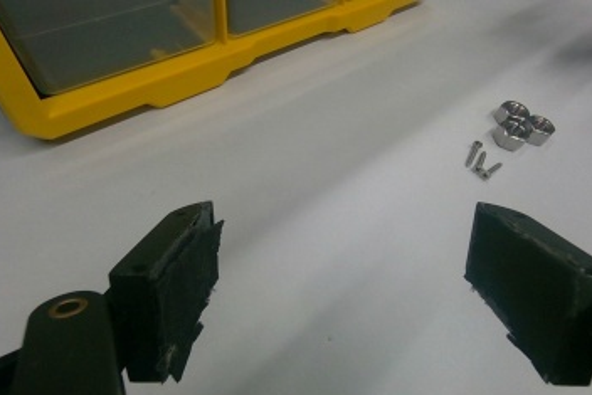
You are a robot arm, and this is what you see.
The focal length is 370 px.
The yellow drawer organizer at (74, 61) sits 20.4 centimetres from the camera.
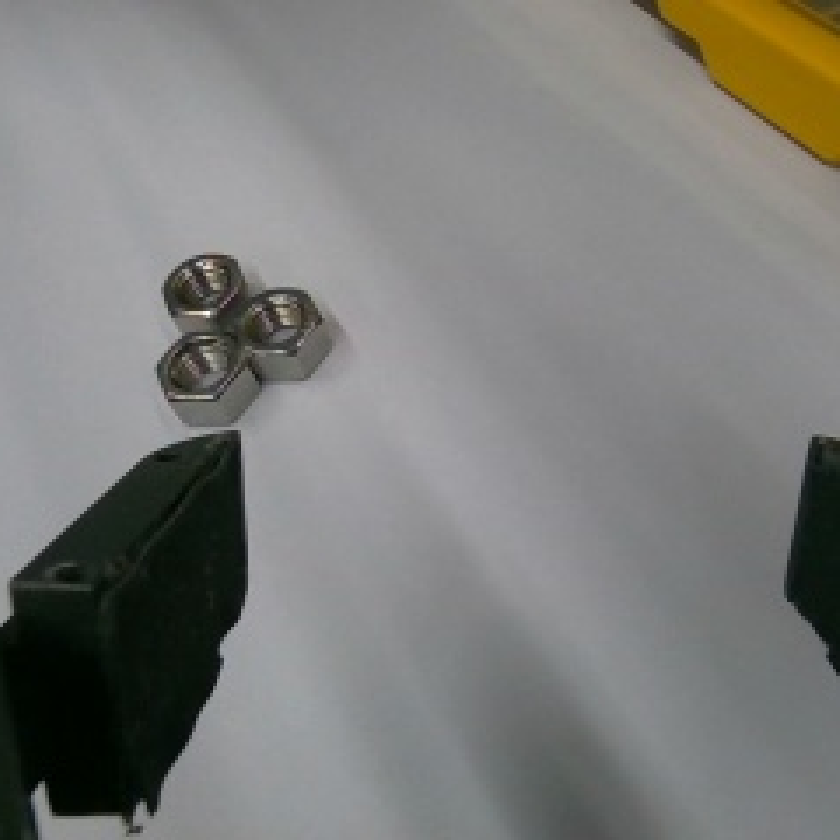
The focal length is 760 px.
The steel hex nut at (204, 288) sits 20.4 centimetres from the camera.
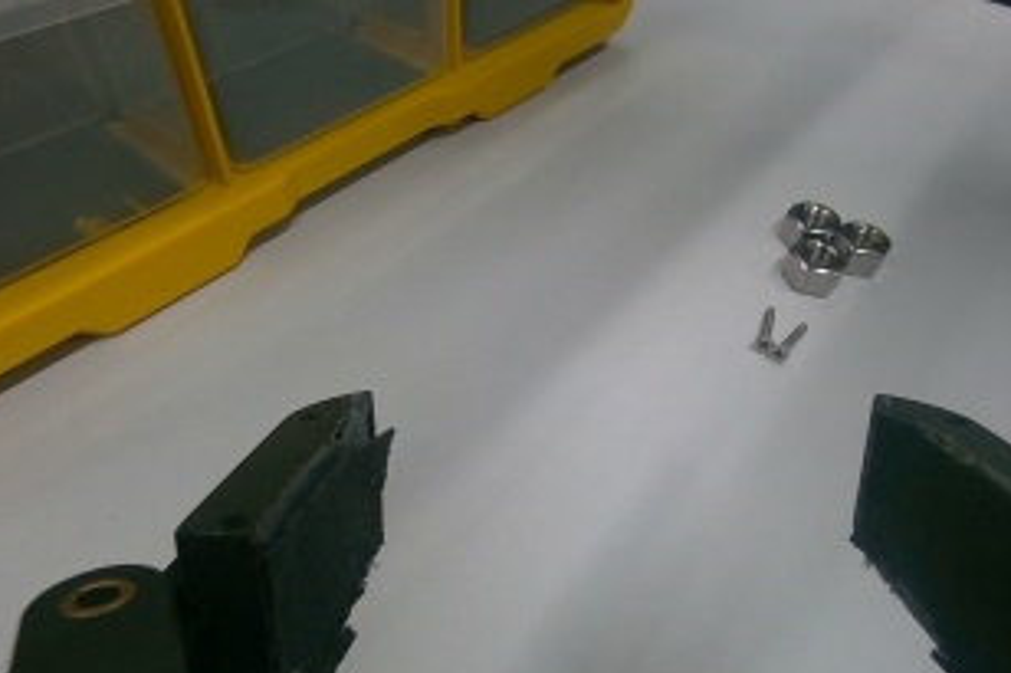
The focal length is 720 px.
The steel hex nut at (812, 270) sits 27.2 centimetres from the camera.
